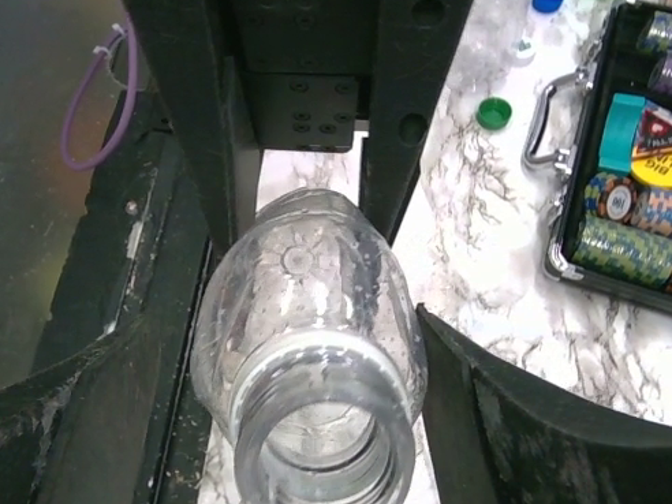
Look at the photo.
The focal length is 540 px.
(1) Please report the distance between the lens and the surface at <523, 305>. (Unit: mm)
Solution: approximately 441 mm
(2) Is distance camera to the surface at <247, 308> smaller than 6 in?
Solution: yes
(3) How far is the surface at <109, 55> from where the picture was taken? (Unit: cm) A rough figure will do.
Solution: approximately 56 cm
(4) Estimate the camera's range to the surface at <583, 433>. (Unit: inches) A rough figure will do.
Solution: approximately 3 in
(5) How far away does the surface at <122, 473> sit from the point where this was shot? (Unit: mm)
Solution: approximately 116 mm
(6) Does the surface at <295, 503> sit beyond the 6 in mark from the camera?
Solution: no
